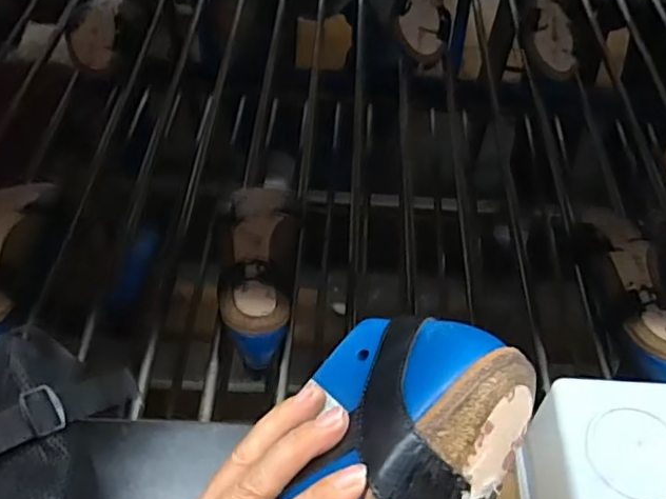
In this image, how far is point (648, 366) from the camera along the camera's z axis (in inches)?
21.79

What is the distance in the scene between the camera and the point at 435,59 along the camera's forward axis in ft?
3.25

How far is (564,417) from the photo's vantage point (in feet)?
1.30

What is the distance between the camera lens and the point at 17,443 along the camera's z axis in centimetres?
39.8

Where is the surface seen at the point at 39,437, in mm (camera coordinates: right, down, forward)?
(-188, 122, 403)

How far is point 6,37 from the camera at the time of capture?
3.304ft

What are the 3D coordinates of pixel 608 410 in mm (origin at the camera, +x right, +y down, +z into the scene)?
(184, 107, 400)

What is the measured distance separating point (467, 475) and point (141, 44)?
35.63 inches

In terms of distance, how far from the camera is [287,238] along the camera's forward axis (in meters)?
0.66

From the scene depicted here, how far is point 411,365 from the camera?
0.838ft

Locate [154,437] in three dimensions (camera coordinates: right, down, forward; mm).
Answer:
(-145, 156, 509)

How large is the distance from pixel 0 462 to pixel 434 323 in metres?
0.30

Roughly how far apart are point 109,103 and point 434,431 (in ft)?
2.73

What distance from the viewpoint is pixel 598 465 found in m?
0.37

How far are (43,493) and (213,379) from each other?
0.693ft

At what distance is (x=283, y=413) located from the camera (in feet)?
0.89
